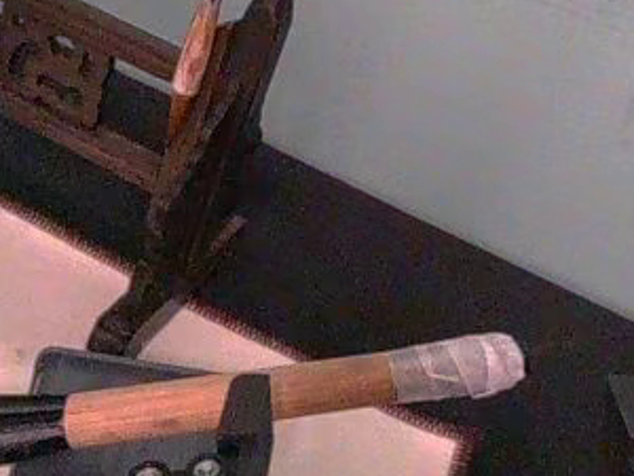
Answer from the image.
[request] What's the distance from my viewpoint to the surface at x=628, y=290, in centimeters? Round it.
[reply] 46 centimeters
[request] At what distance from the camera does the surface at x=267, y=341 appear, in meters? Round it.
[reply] 0.35 meters
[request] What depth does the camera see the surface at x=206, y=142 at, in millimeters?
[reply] 300 millimeters
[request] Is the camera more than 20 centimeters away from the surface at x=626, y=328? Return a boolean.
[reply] true
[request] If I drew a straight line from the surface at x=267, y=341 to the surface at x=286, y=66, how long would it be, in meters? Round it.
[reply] 0.18 meters
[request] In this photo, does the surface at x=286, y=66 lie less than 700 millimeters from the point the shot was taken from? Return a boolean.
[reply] true
